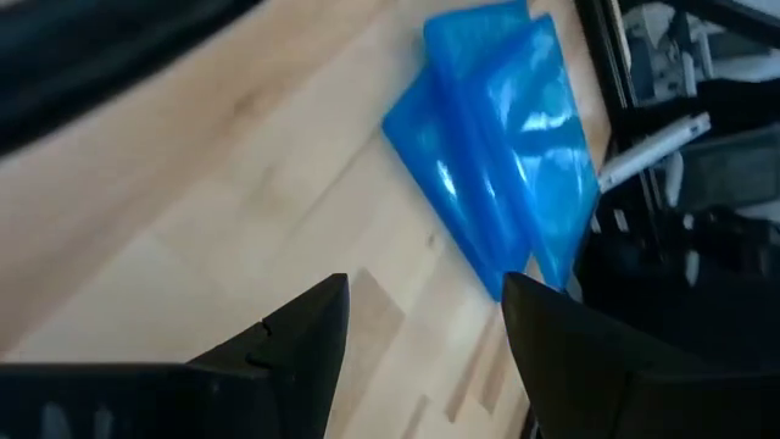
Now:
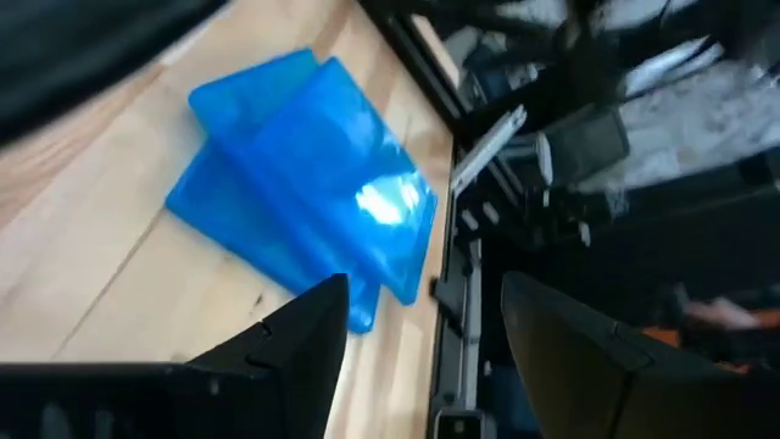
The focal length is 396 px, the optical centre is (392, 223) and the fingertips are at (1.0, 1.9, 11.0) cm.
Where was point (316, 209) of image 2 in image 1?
[498, 163]
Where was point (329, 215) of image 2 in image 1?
[508, 173]
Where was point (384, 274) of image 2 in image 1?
[541, 248]
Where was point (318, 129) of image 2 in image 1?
[520, 86]
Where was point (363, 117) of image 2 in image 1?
[559, 84]
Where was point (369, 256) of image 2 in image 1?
[534, 224]
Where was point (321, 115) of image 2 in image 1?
[526, 71]
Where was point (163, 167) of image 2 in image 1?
[387, 88]
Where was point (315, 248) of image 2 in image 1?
[489, 201]
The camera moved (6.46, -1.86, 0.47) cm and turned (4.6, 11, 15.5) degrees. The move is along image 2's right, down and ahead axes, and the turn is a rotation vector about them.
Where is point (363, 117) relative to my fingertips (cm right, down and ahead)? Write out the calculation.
In image 1: (559, 84)
Lens distortion: small
Without the rotation = (559, 84) rotated by (-4.6, -11, -15.5) degrees = (438, 98)
Shift in x = 438 - 363 = 75 px
Pixels from centre = 438 - 392 = 46 px
Depth = (focal length · move right - pixels from centre · move ahead) / shift = (396 · 6.46 - 46 · 0.47) / 75 = (2558.16 - 21.62) / 75 = 2536.54 / 75 = 33.8 cm
Right of the camera = (x - centre x) · depth / focal length = (363 - 392) · 33.8 / 396 = -2.5 cm
Down from the camera = (y - centre y) · depth / focal length = (117 - 223) · 33.8 / 396 = -9.0 cm
From the fingertips = (right, down, depth) - fingertips = (-2.5, -9.0, 33.8) - (1.0, 1.9, 11.0) = (-3.5, -10.9, 22.8) cm
Between the fingers? no
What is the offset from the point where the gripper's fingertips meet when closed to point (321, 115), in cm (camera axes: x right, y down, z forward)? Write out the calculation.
In image 1: (526, 71)
Lens distortion: small
Without the rotation = (526, 71) rotated by (-4.6, -11, -15.5) degrees = (406, 92)
Shift in x = 406 - 321 = 85 px
Pixels from centre = 406 - 392 = 14 px
Depth = (focal length · move right - pixels from centre · move ahead) / shift = (396 · 6.46 - 14 · 0.47) / 85 = (2558.16 - 6.58) / 85 = 2551.58 / 85 = 30.0 cm
Right of the camera = (x - centre x) · depth / focal length = (321 - 392) · 30.0 / 396 = -5.4 cm
Down from the camera = (y - centre y) · depth / focal length = (115 - 223) · 30.0 / 396 = -8.2 cm
From the fingertips = (right, down, depth) - fingertips = (-5.4, -8.2, 30.0) - (1.0, 1.9, 11.0) = (-6.4, -10.1, 19.0) cm
Between the fingers? no
